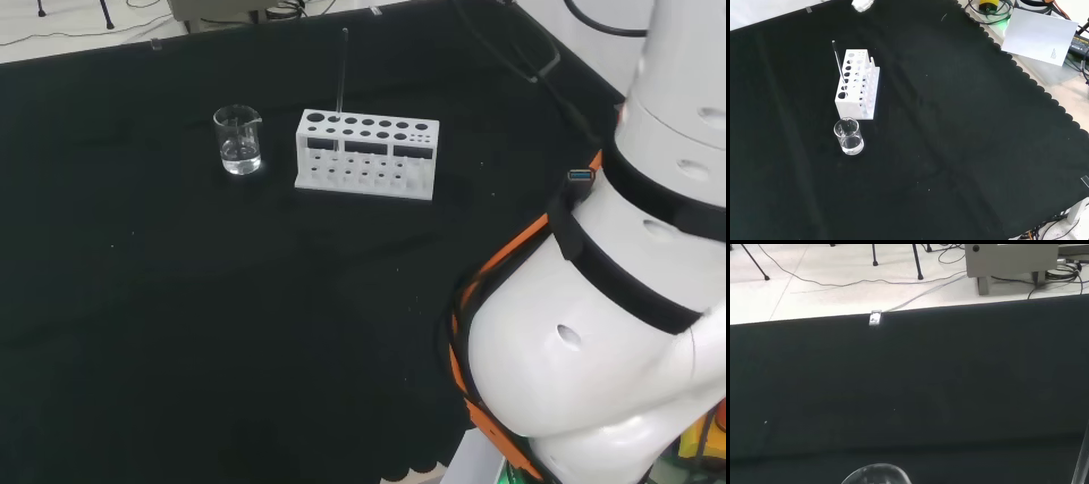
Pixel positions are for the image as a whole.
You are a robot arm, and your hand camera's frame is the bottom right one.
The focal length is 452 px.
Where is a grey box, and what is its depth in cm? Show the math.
Position in the image: (1011, 253)
Opposite edges: (966, 265), (1056, 265)
Apparent span = 1056 - 966 = 90 px
Physical span: about 44.5 cm
Depth = focal length * physical span / apparent span = 452 * 44.5 / 90 = 223.5 cm
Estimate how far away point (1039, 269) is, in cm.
225.3
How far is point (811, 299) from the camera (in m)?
2.393
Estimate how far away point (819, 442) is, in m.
0.593
